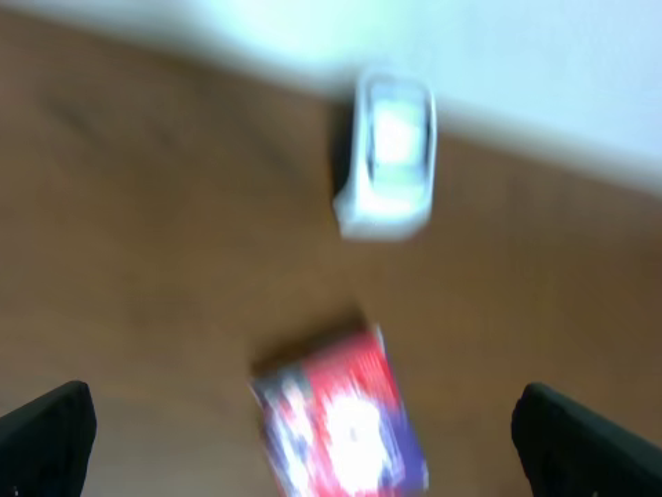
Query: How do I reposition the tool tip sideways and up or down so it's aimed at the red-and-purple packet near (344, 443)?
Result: Right by 3.4 centimetres, down by 23.4 centimetres.
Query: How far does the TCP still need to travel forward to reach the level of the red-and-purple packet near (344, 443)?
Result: 19.0 centimetres.
